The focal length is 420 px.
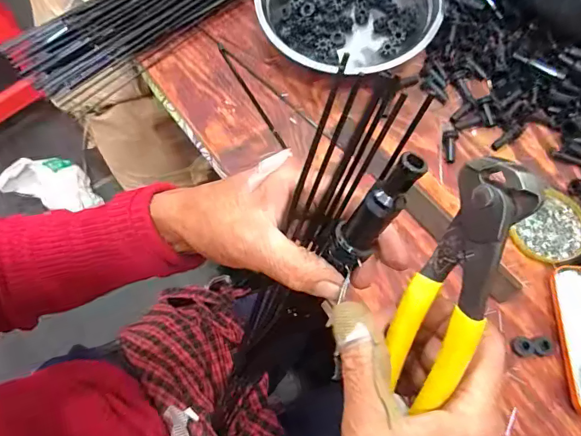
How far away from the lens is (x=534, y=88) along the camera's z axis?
531mm

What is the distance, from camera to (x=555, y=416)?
1.257ft

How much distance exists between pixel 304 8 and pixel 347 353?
0.495 m

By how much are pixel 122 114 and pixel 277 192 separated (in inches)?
35.67

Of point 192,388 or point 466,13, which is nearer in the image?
point 192,388

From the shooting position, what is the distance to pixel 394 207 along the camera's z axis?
0.653 ft

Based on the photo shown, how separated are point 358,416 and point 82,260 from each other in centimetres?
23.0

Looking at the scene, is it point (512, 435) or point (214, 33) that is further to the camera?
point (214, 33)

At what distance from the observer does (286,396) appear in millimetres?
607

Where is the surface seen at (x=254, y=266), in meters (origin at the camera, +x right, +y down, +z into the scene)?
(-0.020, 0.028, 0.235)

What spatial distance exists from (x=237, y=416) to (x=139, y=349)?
153 millimetres

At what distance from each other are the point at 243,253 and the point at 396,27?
0.450 m

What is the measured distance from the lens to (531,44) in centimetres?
55.8

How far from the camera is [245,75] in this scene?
21.57 inches

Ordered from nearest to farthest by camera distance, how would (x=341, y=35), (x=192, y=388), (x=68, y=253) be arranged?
(x=68, y=253), (x=192, y=388), (x=341, y=35)

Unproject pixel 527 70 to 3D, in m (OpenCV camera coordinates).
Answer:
(0.296, -0.182, 0.534)

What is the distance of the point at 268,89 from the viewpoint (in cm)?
54.1

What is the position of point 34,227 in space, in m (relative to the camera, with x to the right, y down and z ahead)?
(-0.194, 0.009, 0.319)

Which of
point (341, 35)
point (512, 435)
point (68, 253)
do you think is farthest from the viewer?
point (341, 35)

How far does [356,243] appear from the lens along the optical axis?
22.2 cm

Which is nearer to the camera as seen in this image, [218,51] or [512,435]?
[512,435]

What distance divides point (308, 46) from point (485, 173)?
0.440 meters

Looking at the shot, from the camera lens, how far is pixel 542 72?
1.740 ft
